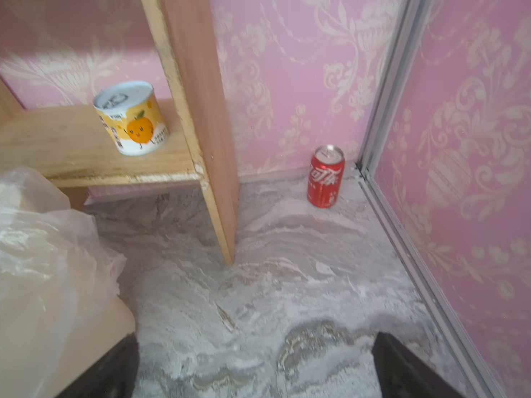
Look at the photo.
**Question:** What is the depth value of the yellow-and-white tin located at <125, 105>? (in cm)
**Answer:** ~28.9 centimetres

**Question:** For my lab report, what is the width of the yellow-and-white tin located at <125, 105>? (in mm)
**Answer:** ~70 millimetres

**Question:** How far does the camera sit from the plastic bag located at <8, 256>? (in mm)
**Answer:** ~169 millimetres

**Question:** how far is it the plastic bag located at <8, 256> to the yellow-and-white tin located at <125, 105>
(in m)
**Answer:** ~0.191 metres

